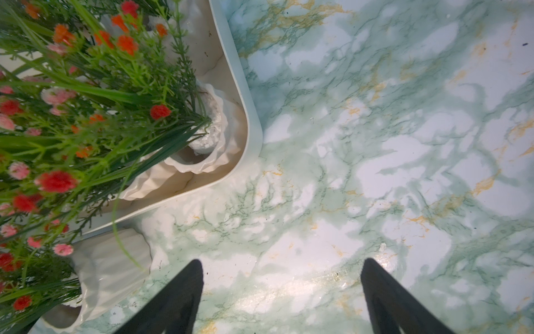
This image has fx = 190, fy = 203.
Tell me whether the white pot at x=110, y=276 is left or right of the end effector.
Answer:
left
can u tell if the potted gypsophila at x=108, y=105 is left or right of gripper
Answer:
left
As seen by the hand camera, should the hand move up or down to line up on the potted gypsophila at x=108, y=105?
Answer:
up
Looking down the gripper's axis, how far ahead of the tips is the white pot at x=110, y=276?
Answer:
3.0 in
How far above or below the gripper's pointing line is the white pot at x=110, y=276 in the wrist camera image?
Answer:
down by 4.7 in
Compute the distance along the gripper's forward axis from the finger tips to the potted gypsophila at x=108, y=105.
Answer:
2.2 in
